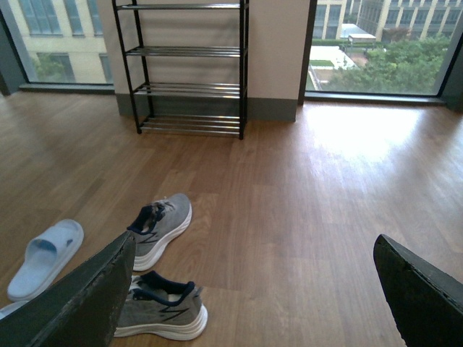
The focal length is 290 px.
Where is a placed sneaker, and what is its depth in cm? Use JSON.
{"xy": [163, 220], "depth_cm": 73.2}
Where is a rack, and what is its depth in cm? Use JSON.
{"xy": [221, 124], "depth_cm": 140.6}
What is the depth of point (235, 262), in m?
0.718
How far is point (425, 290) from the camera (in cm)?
7.5
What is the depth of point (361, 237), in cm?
78.2
